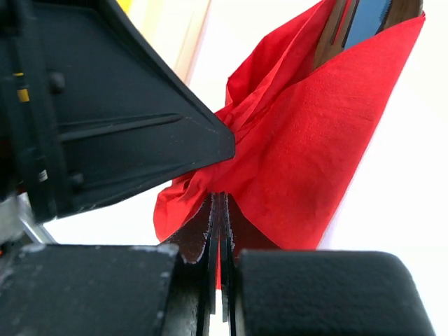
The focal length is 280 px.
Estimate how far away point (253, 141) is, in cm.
15.6
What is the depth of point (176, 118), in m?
0.110
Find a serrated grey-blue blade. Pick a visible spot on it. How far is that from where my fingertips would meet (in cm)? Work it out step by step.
Where the fingertips would meet: at (219, 200), depth ≈ 14.9 cm
Serrated grey-blue blade: at (371, 13), depth ≈ 14.1 cm
Forward = object depth - fingertip depth = 14.1 - 14.9 = -0.8 cm
Right of the fingertips ≈ 7.9 cm
Down from the fingertips ≈ -9.8 cm
Total distance = √(forward² + right² + down²) = √((-0.8)² + 7.9² + (-9.8)²) = 12.6 cm
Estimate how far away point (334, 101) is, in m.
0.149
